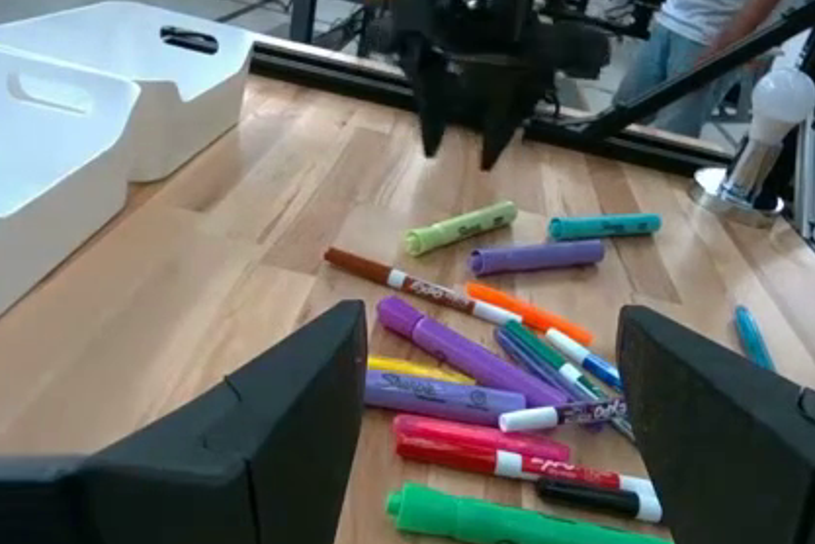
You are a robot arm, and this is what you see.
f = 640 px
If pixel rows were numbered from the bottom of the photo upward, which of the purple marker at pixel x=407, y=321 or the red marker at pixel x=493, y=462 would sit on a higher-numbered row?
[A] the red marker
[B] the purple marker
B
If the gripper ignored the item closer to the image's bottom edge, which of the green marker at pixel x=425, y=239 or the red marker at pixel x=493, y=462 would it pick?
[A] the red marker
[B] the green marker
B
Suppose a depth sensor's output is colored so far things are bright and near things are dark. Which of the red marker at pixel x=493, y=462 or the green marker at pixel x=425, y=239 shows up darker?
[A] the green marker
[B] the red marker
B
